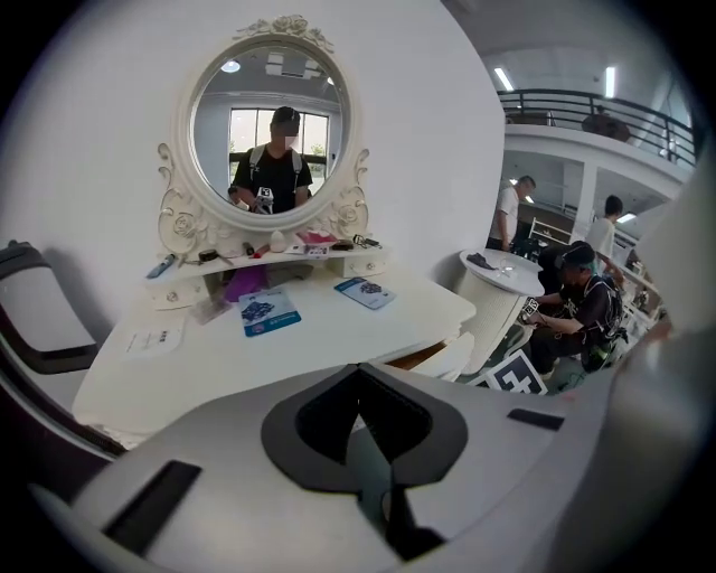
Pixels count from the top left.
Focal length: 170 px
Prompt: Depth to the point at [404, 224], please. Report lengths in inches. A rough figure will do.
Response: Roughly 28 in.

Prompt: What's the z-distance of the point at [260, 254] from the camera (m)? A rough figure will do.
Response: Approximately 0.39 m.

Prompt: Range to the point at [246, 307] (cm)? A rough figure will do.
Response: Around 34 cm.

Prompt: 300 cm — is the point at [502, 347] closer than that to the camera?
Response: yep

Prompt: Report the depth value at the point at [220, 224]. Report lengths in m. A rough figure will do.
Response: The point at [220, 224] sits about 0.37 m away.

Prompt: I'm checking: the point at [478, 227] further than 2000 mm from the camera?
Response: nope

